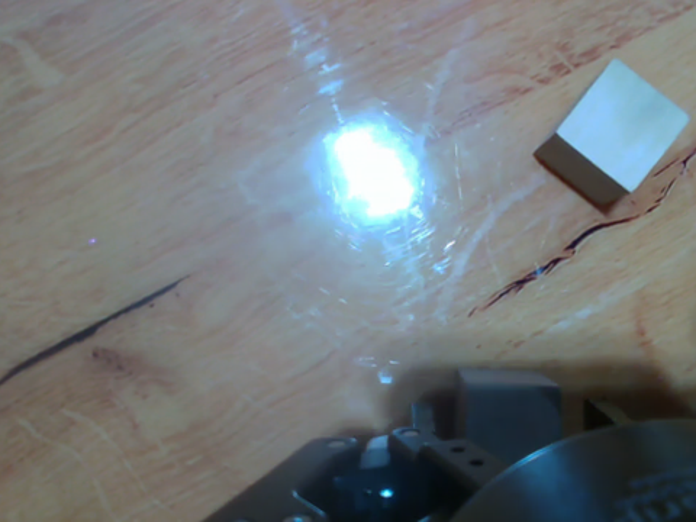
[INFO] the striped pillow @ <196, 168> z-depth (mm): No striped pillow in view
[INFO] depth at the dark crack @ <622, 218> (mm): 223
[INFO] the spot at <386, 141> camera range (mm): 229
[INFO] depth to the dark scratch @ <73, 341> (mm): 235
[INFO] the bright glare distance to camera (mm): 229
